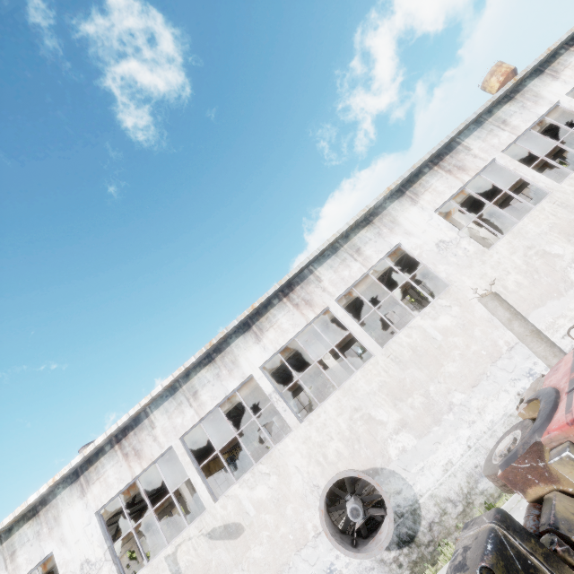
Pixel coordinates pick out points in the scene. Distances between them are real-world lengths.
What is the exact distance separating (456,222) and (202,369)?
14517 millimetres

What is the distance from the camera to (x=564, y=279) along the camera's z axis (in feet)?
34.0

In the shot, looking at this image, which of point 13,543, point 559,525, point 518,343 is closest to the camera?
point 559,525

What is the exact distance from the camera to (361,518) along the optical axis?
28.5 ft

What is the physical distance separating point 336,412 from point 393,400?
204cm

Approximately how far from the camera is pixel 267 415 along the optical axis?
28125 millimetres

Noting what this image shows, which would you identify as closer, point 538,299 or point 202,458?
point 538,299

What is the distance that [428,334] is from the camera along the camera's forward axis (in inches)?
420

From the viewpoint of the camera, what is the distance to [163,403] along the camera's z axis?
1179 centimetres

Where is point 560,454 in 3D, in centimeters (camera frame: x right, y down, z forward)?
(355, 217, 372)

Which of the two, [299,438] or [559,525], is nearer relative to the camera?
[559,525]

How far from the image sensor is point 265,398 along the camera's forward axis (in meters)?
28.7

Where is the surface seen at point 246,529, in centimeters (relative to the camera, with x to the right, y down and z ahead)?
(-139, 824, 975)

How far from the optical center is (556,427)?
3906mm

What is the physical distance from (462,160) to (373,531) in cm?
1513

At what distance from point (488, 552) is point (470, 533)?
53 cm

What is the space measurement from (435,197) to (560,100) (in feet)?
23.9

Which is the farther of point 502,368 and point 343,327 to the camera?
point 343,327

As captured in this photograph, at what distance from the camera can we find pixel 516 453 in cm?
421

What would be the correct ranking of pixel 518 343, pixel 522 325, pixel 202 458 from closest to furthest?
pixel 522 325
pixel 518 343
pixel 202 458

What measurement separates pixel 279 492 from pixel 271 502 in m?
0.41

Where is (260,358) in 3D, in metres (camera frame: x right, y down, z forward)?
(-1.07, 2.88, 11.61)

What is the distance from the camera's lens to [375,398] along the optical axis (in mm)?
10289
